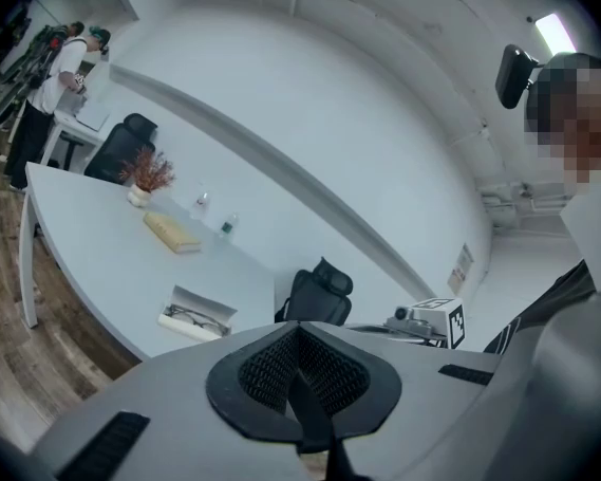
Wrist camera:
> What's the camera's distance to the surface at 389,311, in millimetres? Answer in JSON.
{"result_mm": 1431}
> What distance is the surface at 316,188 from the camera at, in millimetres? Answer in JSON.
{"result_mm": 1195}
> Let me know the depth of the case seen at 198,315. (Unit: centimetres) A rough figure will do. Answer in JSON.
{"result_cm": 30}
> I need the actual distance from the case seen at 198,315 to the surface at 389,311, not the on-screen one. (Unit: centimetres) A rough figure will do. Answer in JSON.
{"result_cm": 169}
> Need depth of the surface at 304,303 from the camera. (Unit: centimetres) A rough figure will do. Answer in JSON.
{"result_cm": 96}
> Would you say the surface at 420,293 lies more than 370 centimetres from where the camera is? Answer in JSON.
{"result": false}
